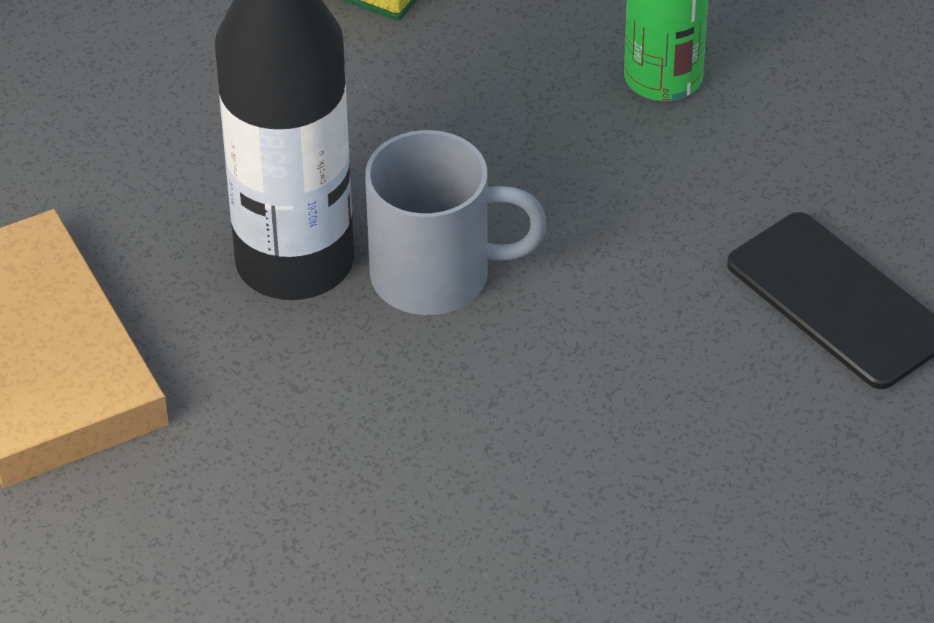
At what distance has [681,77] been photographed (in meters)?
2.041

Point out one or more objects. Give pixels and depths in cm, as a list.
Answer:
- mug [436,244]: 188.6 cm

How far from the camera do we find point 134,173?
79.48 inches

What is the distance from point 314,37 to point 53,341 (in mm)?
254

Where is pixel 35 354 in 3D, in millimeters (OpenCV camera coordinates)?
(-262, 26, 1876)

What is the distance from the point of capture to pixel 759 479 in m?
1.843

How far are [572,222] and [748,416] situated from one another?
19.3cm

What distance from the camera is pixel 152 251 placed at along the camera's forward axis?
77.63 inches

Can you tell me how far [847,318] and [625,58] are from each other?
25.6cm

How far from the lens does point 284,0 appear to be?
178.4cm

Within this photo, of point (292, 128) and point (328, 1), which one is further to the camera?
point (328, 1)

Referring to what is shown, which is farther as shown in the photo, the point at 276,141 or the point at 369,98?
the point at 369,98

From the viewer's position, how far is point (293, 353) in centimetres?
191.3

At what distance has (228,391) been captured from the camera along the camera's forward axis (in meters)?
1.892

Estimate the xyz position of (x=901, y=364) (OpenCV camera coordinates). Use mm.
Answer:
(266, 32, 1892)

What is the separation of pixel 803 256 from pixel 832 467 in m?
0.166

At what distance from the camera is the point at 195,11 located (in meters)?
2.123

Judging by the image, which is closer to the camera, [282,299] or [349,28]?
[282,299]
